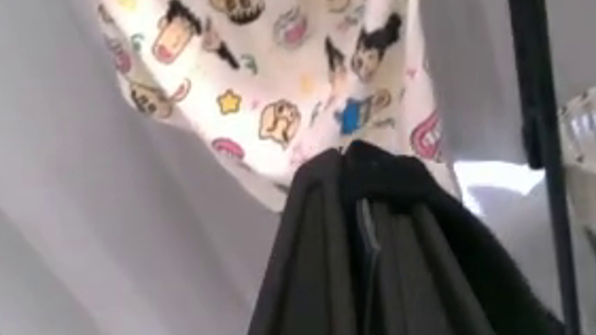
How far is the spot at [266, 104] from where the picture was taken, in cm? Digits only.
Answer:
60.5
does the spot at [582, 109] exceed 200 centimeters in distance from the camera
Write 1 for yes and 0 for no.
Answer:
0
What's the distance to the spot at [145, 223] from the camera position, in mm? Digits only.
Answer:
1021
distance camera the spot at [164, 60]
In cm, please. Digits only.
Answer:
61.9
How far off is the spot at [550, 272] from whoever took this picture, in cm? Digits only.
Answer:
123.8
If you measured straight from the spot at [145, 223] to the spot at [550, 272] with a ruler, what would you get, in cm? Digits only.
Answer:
72.7
